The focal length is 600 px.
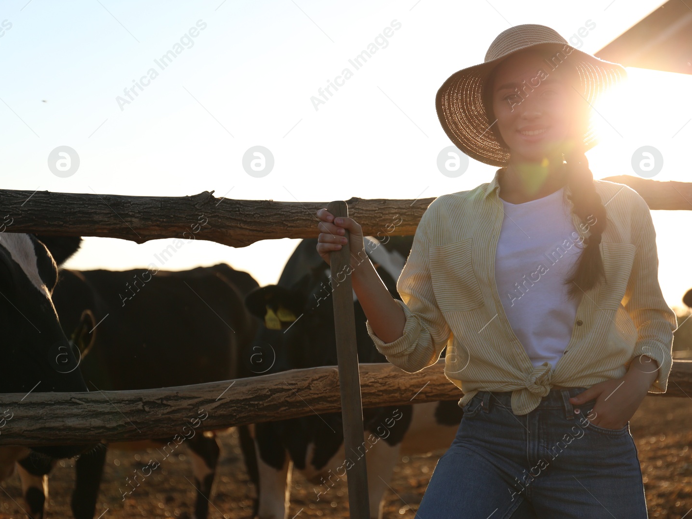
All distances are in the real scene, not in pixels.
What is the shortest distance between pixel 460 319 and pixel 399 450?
7.50 ft

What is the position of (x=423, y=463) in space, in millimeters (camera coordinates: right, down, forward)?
(919, 2409, 7099)

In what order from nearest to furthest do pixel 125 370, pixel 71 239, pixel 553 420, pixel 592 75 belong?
pixel 553 420 → pixel 592 75 → pixel 71 239 → pixel 125 370

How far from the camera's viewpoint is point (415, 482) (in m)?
5.86

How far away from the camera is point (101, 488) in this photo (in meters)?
5.99

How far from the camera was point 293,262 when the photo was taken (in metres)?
4.30

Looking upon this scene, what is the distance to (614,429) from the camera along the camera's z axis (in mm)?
1426

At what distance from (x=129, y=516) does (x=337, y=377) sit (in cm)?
340

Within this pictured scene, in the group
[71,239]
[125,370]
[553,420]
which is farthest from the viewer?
[125,370]

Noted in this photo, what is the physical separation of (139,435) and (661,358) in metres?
1.68

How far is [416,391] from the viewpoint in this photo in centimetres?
257

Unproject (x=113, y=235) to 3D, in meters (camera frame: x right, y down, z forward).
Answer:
(-0.88, -0.09, 2.30)

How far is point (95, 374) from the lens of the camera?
15.4ft

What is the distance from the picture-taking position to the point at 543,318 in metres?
1.50

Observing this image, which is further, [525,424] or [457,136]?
[457,136]

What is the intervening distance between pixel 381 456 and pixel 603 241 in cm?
240

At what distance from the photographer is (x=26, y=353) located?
262 cm

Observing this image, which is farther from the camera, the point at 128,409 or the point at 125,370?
the point at 125,370

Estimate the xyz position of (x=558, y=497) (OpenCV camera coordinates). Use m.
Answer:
(0.50, 0.56, 1.42)

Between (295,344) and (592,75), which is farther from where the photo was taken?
(295,344)

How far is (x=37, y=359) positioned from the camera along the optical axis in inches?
103

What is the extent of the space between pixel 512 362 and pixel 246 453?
4.17 meters

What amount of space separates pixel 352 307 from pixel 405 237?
2.71 meters
